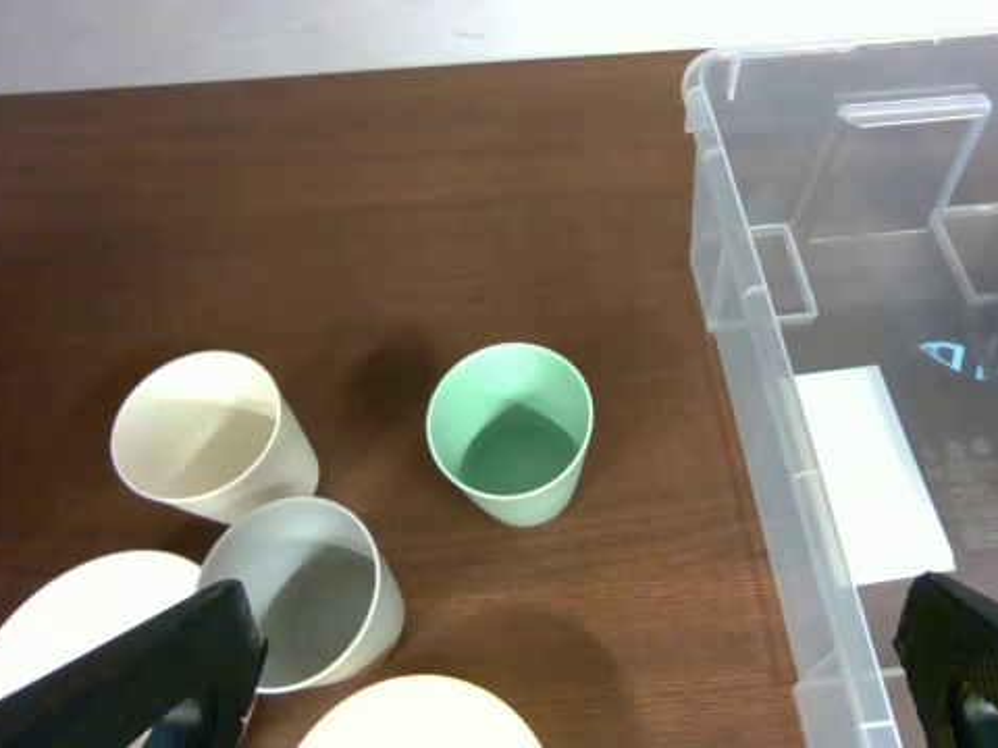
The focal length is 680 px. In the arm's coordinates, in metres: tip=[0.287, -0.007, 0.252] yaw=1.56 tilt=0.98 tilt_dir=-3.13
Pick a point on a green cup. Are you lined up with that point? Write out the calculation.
Green cup: pixel (512, 404)
Where the gripper would land if it went straight down: (592, 721)
Offset right in the image ≈ -0.045 m
Offset up in the image ≈ 0.154 m
Image right, in the arm's axes = (cos(yaw), sin(yaw)) = (cos(1.56), sin(1.56)) = (0.011, 1.000)
Image up, in the arm's axes = (-sin(yaw), cos(yaw)) = (-1.000, 0.011)
Move = offset right × image right + offset up × image up = -0.045 × (0.011, 1.000) + 0.154 × (-1.000, 0.011) = (-0.154, -0.043) m
New position = tip + move = (0.287, -0.007) + (-0.154, -0.043) = (0.133, -0.050) m
Length of the move = √((-0.154)² + (-0.043)²) = 0.160 m
Lined up (within 0.02 m)? 0.160 ≥ 0.02, so no
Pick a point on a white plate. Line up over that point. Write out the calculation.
White plate: pixel (134, 582)
Where the gripper would land if it went straight down: (592, 721)
Offset right in the image ≈ -0.224 m
Offset up in the image ≈ 0.056 m
Image right, in the arm's axes = (cos(yaw), sin(yaw)) = (cos(1.56), sin(1.56)) = (0.011, 1.000)
Image up, in the arm's axes = (-sin(yaw), cos(yaw)) = (-1.000, 0.011)
Move = offset right × image right + offset up × image up = -0.224 × (0.011, 1.000) + 0.056 × (-1.000, 0.011) = (-0.058, -0.223) m
New position = tip + move = (0.287, -0.007) + (-0.058, -0.223) = (0.229, -0.230) m
Length of the move = √((-0.058)² + (-0.223)²) = 0.230 m
Lined up before the move (within 0.02 m)? 0.230 ≥ 0.02, so no
